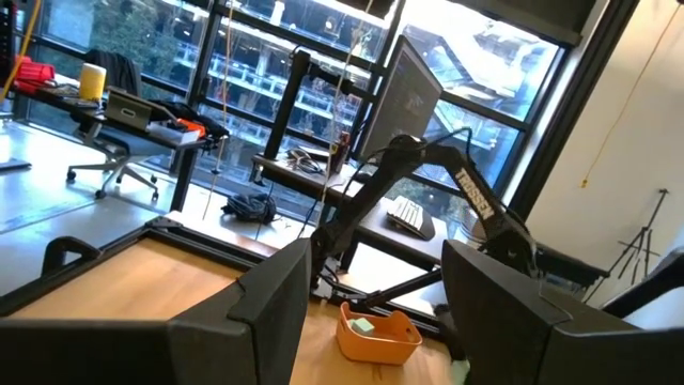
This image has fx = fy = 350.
the spot at pixel (398, 60) or the spot at pixel (109, 194) in front: the spot at pixel (398, 60)
distance from camera to the spot at pixel (338, 61): 3.37 m
the spot at pixel (135, 102) z distance from camera: 1.86 m
the spot at pixel (481, 56) vs the spot at pixel (420, 355) nearer camera: the spot at pixel (420, 355)
the spot at pixel (570, 248) observed depth: 3.15 m
true distance the spot at pixel (135, 102) to the spot at pixel (109, 194): 1.34 m
